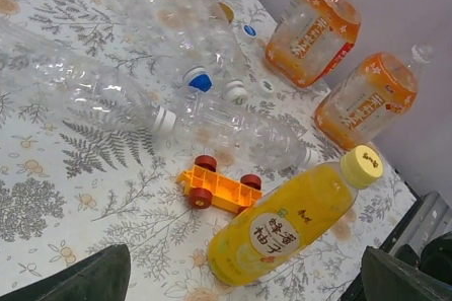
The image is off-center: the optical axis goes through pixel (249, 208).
Suppose the camera sits at the origin with axes x right, y down, z forward. Where, in cm, is the toy car? (-5.0, -2.3, 47.4)
Suppose the camera sits at the origin with axes x right, y down, z forward. Where, in cm, is the yellow bottle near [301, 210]? (4.3, 0.2, 33.3)
